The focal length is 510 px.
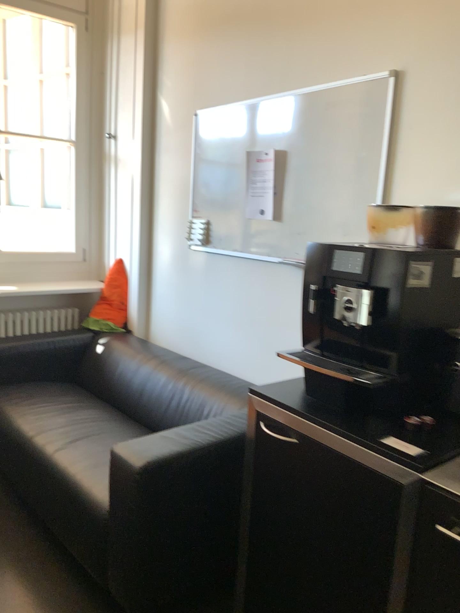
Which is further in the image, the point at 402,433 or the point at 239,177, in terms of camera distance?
the point at 239,177

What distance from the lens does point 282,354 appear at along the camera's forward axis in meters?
1.56

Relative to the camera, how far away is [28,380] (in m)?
2.93

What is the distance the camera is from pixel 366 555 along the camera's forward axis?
1.23 metres

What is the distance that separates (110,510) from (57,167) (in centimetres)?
273

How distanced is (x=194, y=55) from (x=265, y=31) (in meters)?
0.56

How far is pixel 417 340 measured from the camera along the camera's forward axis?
4.63 feet

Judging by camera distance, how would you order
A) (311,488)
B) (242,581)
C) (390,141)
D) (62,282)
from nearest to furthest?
(311,488) → (242,581) → (390,141) → (62,282)

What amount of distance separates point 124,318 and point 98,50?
5.85ft

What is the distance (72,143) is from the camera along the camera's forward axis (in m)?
3.42

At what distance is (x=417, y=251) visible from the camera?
4.38 feet

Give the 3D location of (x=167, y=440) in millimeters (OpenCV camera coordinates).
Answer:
(-216, 464, 1741)

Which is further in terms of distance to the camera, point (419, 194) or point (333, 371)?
point (419, 194)

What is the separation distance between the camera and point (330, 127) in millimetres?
1950

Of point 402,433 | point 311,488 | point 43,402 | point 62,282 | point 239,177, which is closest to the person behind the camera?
point 402,433

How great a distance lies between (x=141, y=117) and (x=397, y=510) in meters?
2.59

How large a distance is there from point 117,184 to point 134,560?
2453 millimetres

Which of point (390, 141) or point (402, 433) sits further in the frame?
point (390, 141)

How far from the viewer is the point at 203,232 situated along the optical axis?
8.69 ft

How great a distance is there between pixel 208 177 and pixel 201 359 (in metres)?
0.96

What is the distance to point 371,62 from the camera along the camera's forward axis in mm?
1809

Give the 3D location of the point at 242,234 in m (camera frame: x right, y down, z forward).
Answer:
(0.05, -0.33, 2.40)

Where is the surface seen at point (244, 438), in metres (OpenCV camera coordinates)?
(0.04, 0.42, 1.62)
